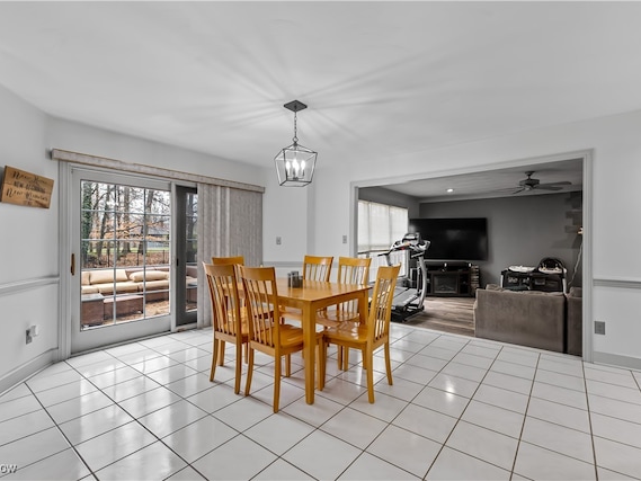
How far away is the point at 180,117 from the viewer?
3.18m

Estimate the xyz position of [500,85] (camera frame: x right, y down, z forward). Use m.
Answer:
(1.41, -1.22, 2.56)

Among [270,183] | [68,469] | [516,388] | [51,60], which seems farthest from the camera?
[270,183]

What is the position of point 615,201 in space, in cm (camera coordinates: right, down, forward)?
(285, -38, 317)

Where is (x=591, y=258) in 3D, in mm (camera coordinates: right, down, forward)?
(2721, 181, 3281)

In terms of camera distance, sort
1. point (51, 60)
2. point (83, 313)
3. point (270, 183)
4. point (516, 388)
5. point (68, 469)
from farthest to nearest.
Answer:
1. point (270, 183)
2. point (83, 313)
3. point (516, 388)
4. point (51, 60)
5. point (68, 469)

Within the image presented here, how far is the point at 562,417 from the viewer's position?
224 cm

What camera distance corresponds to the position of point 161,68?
227 cm

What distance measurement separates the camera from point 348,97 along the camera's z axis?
2728 millimetres

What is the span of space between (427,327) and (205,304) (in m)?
3.18

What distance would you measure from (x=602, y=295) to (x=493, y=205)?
466cm

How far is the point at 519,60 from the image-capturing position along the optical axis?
220 cm

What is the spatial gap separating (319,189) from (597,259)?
351 cm

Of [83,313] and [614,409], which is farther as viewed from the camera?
[83,313]

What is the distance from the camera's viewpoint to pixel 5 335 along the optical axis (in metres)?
2.55

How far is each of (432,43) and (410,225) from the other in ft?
20.0

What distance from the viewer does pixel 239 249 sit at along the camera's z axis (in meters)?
4.85

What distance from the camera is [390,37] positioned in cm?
193

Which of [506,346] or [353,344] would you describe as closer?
[353,344]

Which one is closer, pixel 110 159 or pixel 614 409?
pixel 614 409

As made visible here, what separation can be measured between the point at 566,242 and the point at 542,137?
4.29 m

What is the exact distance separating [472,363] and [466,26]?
9.49ft

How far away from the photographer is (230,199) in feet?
15.5
